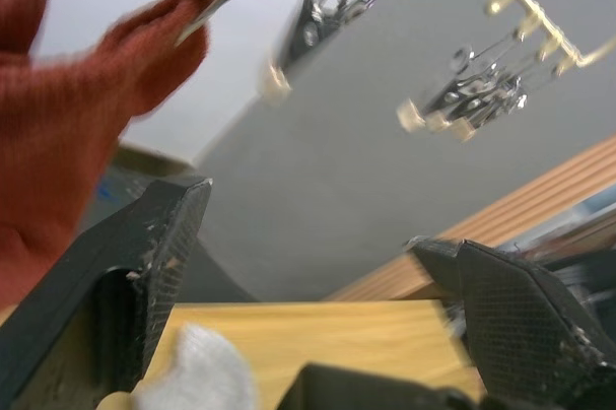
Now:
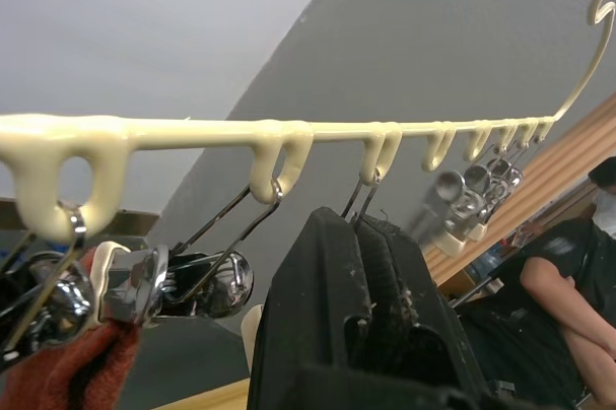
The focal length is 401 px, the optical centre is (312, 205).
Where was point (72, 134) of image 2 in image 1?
out of view
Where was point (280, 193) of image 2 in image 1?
moved
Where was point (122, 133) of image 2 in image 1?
out of view
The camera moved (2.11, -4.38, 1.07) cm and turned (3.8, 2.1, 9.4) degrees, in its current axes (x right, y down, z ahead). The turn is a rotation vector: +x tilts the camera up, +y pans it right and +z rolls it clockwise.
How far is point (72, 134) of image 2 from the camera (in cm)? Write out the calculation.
In image 1: out of view, so can't triangulate
Depth by eye ≈ 6.4 cm
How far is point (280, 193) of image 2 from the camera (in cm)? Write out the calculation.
In image 1: it moved, so can't triangulate
Depth by eye ≈ 10.2 cm
